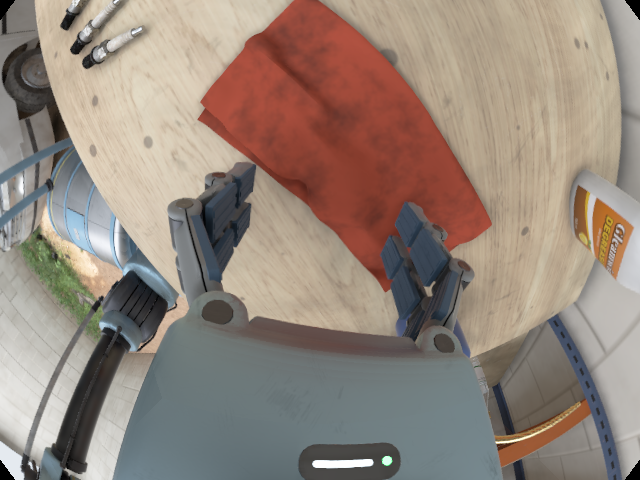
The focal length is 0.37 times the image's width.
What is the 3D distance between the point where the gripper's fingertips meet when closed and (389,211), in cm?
6.2

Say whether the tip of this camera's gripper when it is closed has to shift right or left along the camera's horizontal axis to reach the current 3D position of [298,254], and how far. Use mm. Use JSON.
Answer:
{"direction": "left", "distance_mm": 22}

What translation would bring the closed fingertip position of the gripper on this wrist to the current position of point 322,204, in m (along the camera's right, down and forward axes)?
(-0.001, -0.012, 0.014)

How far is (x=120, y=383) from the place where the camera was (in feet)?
6.986

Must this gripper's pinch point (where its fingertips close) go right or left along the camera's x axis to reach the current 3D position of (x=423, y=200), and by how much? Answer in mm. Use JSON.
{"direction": "right", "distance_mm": 80}

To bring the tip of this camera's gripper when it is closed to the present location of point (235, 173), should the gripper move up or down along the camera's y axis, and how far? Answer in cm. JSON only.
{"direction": "up", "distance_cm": 2.3}

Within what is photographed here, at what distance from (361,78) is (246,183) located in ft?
0.327

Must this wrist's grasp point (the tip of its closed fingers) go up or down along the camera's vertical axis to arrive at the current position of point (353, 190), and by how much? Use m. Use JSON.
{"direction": "up", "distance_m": 0.022}

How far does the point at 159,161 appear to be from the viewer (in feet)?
0.524

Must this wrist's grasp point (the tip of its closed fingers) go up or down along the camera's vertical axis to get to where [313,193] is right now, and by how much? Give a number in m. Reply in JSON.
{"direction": "up", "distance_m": 0.020}

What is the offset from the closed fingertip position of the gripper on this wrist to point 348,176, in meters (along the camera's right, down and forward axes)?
(0.016, -0.030, 0.004)

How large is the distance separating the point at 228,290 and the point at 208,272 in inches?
7.89

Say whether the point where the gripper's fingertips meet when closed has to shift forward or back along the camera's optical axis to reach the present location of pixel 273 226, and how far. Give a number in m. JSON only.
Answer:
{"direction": "forward", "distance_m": 0.046}

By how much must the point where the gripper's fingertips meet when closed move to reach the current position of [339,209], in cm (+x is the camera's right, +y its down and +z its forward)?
(1.1, -0.9, 1.7)

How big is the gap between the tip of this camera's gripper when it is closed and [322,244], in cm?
5.8

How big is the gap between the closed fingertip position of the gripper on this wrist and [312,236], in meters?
0.053

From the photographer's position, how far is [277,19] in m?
0.101

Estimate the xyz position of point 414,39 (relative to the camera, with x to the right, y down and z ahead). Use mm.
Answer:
(64, -135, 107)

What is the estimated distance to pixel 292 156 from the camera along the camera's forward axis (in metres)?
0.148

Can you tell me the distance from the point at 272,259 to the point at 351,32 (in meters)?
0.195
